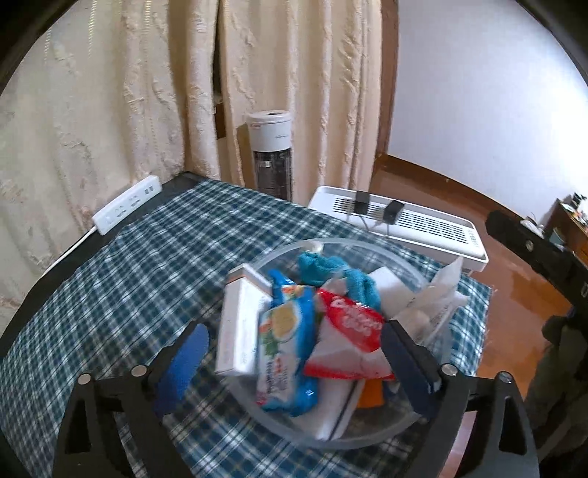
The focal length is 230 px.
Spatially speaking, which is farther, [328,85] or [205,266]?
[328,85]

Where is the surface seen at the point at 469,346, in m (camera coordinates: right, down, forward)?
(0.205, 0.103, 0.195)

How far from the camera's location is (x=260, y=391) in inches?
5.48

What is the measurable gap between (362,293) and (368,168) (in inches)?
49.07

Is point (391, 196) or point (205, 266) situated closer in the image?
point (205, 266)

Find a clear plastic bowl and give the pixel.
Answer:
(348, 245)

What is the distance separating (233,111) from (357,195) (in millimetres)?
398

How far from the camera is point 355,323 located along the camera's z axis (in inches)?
5.94

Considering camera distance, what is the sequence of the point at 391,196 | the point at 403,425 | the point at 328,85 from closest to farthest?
the point at 403,425, the point at 328,85, the point at 391,196

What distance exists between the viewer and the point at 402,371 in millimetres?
78

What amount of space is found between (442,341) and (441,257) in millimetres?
426

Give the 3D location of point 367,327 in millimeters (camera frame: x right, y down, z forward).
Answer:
(50, 48, 149)

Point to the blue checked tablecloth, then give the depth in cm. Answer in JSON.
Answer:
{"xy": [128, 294], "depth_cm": 25.5}

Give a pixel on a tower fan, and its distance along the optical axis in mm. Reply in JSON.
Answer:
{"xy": [272, 155], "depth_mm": 575}

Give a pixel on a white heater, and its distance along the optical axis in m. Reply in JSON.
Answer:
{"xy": [404, 228], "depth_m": 0.554}

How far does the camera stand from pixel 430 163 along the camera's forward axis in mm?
2020

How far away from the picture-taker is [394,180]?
2.19 meters

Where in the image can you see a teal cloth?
(330, 271)

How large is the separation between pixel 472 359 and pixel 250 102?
0.76m

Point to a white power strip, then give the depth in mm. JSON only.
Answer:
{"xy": [126, 210], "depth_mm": 393}

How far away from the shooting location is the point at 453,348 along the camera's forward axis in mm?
192

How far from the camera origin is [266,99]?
0.54 metres

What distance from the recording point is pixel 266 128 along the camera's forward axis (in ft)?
1.65
